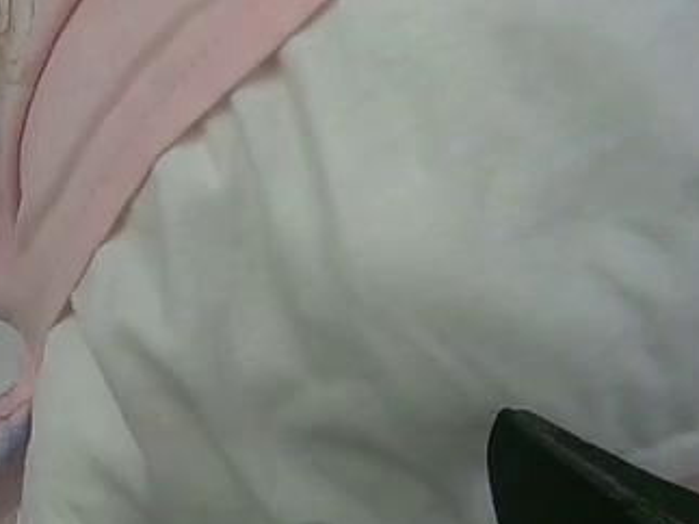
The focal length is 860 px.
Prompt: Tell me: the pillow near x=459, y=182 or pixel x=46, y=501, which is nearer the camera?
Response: The pillow near x=459, y=182.

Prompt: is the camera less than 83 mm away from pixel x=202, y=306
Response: Nope.

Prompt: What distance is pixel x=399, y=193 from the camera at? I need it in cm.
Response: 14.5 cm.

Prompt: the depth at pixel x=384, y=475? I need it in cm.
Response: 16.1 cm.

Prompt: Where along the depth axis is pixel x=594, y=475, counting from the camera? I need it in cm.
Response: 10.9 cm.

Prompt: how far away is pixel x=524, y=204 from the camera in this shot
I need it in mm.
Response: 145 mm.

